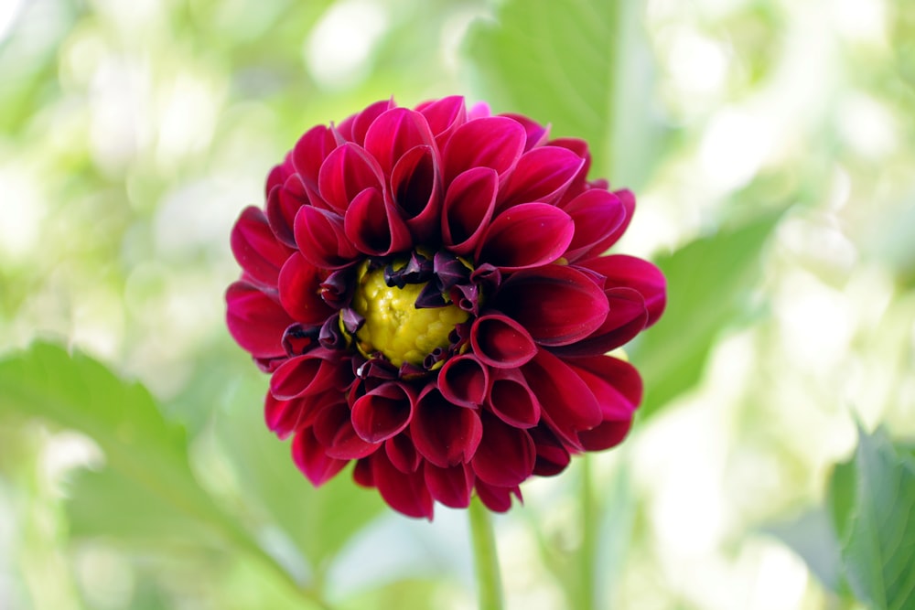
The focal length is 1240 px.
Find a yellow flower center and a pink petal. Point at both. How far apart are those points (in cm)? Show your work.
Yellow flower center: at (400, 319), depth ~ 27.4 cm
Pink petal: at (554, 304), depth ~ 27.0 cm
Offset in the image plane ~ 3.4 cm
Depth offset = 27.4 - 27.0 = 0.4 cm
Distance = sqrt(offset in the image plane**2 + depth offset**2) = sqrt(3.4**2 + 0.4**2) = 3.4 cm
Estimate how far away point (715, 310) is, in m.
0.359
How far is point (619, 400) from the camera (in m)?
0.278
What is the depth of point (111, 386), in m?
0.347
